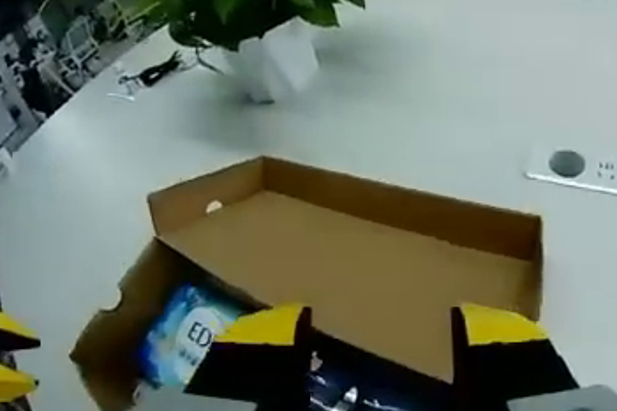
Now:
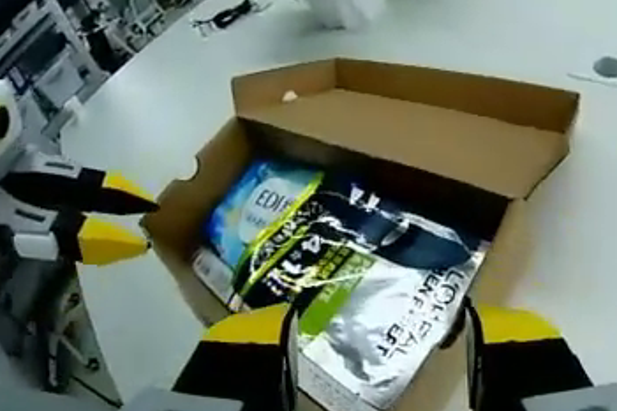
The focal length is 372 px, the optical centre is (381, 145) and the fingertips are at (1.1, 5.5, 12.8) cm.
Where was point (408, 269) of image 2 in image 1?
out of view
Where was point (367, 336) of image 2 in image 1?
out of view
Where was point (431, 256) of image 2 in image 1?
out of view
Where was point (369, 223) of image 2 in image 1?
[313, 388]
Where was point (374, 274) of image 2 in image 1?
out of view
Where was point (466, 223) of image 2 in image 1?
[415, 392]
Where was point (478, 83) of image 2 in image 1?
[424, 201]
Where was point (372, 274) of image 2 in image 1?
out of view
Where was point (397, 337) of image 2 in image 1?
out of view
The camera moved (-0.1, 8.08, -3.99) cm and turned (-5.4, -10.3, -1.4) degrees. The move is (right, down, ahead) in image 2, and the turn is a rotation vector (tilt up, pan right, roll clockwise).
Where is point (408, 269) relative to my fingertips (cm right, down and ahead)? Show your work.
Same point in image 1: out of view, so can't triangulate
Depth ≈ 21.6 cm
Right of the camera ≈ 1.6 cm
Down from the camera ≈ 7.5 cm
Offset = (right, down, depth) - fingertips = (1.6, 7.5, 21.6) - (1.1, 5.5, 12.8) = (0.5, 2.0, 8.8) cm
Is that point where the fingertips would close? no
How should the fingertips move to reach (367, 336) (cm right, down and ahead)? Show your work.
Same point in image 1: out of view, so can't triangulate
Depth ≈ 18.9 cm
Right of the camera ≈ -0.8 cm
Down from the camera ≈ 10.7 cm
Offset = (right, down, depth) - fingertips = (-0.8, 10.7, 18.9) - (1.1, 5.5, 12.8) = (-1.9, 5.2, 6.1) cm
Is that point where the fingertips would close? no
